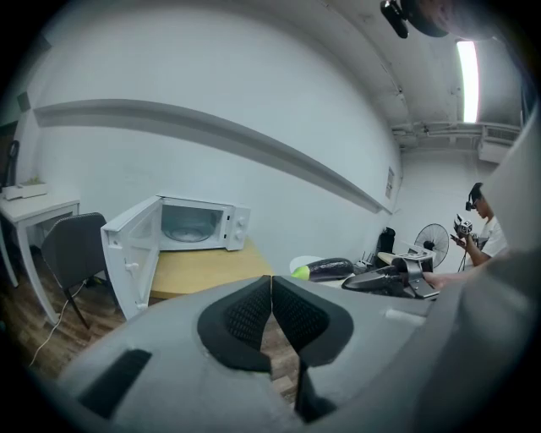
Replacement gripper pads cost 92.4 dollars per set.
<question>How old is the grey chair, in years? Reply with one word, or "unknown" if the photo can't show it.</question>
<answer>Unknown</answer>
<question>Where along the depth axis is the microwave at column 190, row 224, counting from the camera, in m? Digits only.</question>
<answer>0.743</answer>
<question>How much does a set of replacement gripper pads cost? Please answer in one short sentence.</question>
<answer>A set of replacement gripper pads costs 92.4 dollars.</answer>
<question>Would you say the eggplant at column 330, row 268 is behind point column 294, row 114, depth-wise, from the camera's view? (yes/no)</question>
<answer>No</answer>
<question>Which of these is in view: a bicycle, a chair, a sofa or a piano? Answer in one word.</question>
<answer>Chair</answer>
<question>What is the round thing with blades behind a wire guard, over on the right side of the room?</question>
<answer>It is an electric fan.</answer>
